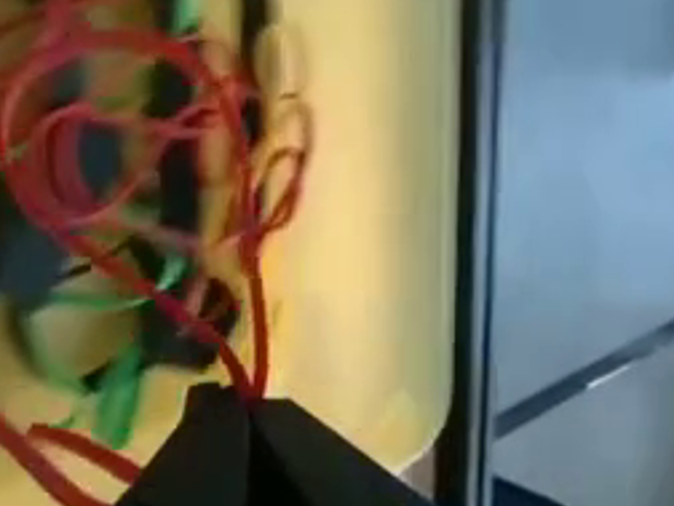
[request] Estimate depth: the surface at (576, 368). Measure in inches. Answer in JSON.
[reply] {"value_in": 95.0}
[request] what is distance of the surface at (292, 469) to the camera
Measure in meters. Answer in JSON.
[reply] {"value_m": 0.081}
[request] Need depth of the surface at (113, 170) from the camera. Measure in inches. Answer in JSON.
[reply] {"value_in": 9.4}
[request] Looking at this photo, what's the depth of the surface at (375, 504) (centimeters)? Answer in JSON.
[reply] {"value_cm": 7.4}
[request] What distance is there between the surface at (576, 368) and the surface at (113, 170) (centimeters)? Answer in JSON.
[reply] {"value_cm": 229.8}
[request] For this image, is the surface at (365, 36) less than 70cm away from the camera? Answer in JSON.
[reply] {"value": true}
